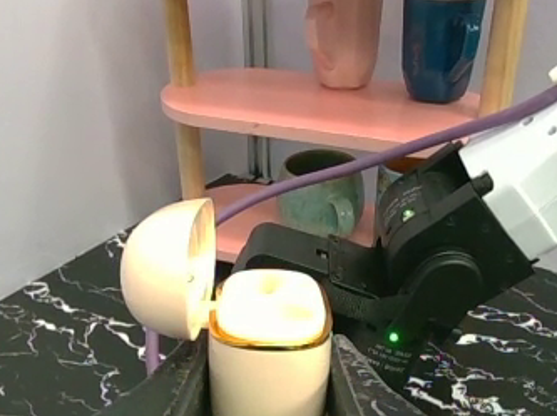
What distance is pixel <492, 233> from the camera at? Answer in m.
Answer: 0.315 m.
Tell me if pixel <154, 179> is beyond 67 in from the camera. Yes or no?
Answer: No.
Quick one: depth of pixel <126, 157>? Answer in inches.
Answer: 33.8 in.
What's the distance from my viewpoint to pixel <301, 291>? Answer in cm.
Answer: 12.6 cm.
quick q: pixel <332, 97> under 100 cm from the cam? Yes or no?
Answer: Yes.
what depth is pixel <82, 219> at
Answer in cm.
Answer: 82.4 cm.
